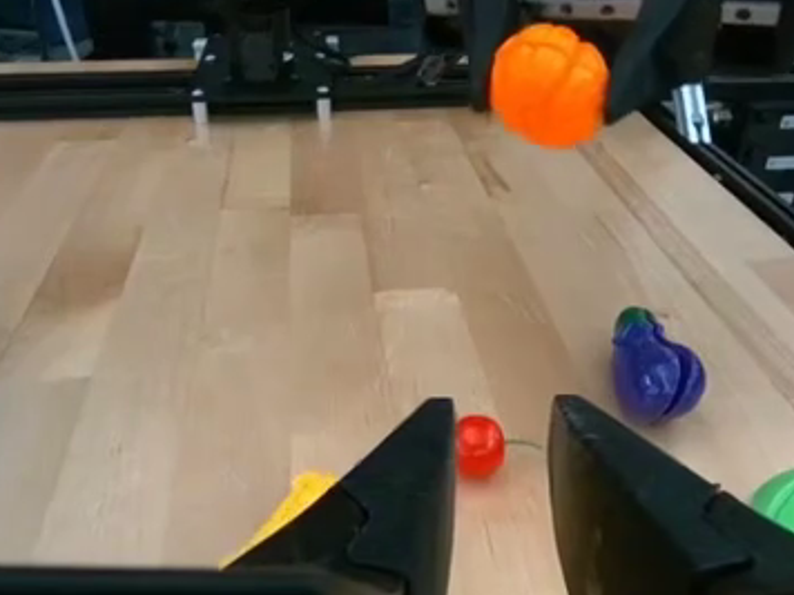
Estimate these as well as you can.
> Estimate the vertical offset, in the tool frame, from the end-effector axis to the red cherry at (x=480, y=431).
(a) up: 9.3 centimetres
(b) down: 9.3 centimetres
(b) down: 9.3 centimetres
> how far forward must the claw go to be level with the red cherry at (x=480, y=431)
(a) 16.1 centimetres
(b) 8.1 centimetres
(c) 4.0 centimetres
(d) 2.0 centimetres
(a) 16.1 centimetres
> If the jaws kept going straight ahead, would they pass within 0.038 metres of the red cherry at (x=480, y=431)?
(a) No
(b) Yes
(a) No
